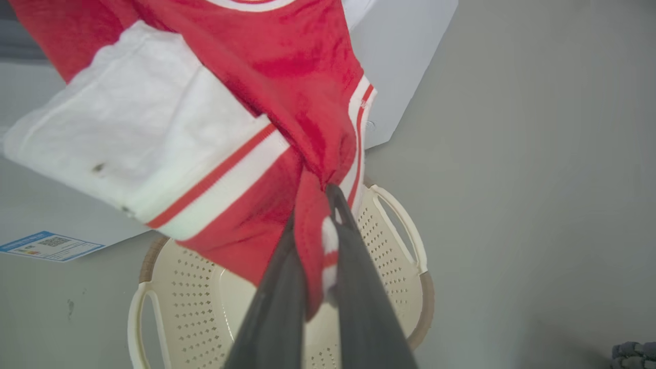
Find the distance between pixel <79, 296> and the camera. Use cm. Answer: I'd estimate 39.5 cm.
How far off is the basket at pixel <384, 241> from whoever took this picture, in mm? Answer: Its depth is about 345 mm.
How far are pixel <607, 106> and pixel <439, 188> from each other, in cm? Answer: I'd say 56.2 cm.
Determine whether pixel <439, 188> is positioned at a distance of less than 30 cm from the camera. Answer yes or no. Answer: no
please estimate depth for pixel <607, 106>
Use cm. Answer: About 62.3 cm.
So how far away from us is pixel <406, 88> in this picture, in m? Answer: Maybe 0.368 m.
